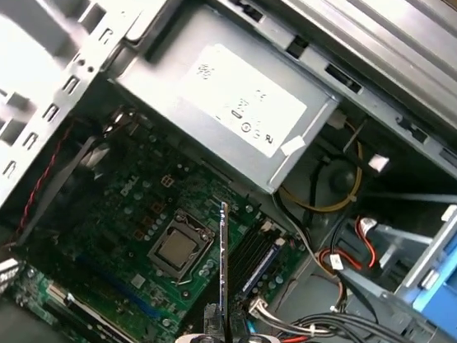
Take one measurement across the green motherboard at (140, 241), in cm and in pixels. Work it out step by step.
True size ~ 24.3 cm
Endpoints: (70, 337), (198, 164)
Size in the image = sqrt((198 - 70)**2 + (337 - 164)**2) = 215 px
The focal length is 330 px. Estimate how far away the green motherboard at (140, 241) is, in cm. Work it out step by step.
Depth = focal length * true size / size in the image = 330 * 24.3 / 215 = 37.3 cm
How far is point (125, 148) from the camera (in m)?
0.33
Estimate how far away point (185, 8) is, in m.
0.22
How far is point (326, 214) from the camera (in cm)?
37.2
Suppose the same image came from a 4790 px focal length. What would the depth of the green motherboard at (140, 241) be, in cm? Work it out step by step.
Depth = focal length * true size / size in the image = 4790 * 24.3 / 215 = 541.4 cm
